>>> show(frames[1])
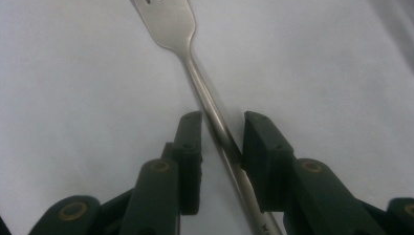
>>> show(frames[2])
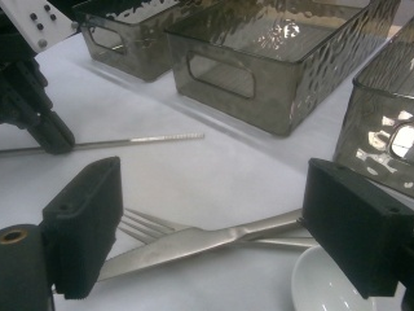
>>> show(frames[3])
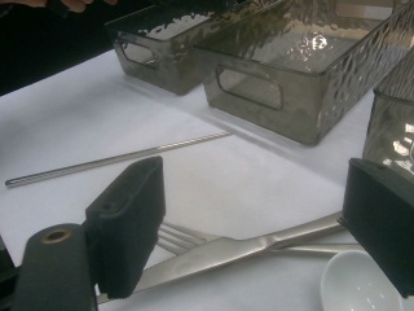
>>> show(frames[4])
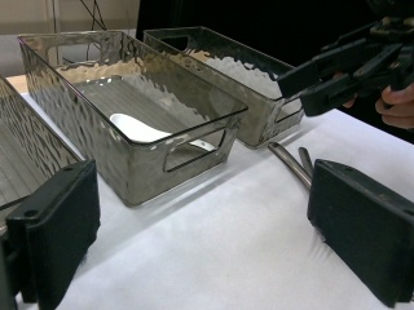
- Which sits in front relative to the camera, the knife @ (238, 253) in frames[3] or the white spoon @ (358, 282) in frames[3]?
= white spoon
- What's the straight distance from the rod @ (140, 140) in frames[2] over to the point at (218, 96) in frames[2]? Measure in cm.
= 9.3
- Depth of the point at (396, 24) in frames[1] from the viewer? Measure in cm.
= 11.2
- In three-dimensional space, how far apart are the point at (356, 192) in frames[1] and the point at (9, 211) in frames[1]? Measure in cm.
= 17.9
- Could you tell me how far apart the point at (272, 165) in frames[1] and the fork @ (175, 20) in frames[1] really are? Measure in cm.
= 8.4
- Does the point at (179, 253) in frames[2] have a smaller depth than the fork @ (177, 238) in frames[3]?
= yes
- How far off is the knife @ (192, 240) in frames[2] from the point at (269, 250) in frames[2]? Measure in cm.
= 5.4
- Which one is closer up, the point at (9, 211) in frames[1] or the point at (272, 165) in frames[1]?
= point at (272, 165) in frames[1]
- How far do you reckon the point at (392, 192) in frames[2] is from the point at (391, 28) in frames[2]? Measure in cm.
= 30.8
